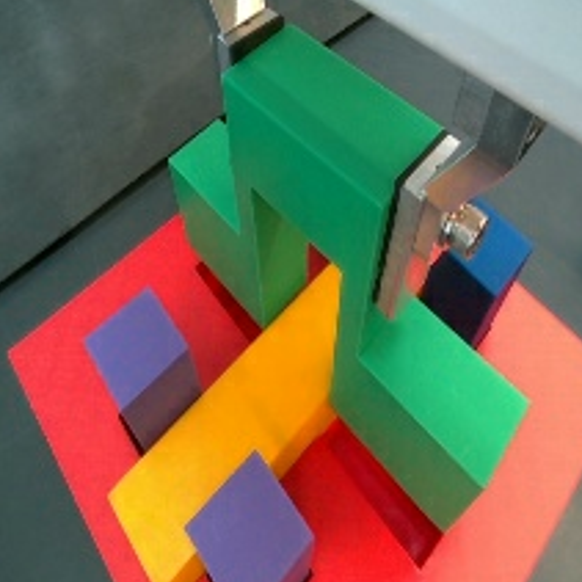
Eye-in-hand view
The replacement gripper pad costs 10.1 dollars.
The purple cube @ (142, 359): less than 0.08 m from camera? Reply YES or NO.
NO

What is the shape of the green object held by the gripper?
An arch with two feet

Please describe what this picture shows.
A metal gripper holds a green arch-shaped block over a red board that also carries yellow, purple and blue blocks.

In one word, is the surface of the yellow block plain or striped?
Plain

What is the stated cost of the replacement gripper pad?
The replacement gripper pad costs 10.1 dollars.

